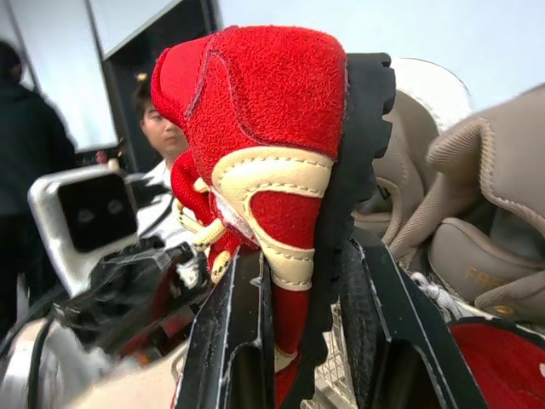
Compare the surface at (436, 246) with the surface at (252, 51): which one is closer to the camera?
The surface at (252, 51)
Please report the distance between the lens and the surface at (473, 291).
Approx. 16 cm
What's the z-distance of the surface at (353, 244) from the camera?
Approx. 8 cm
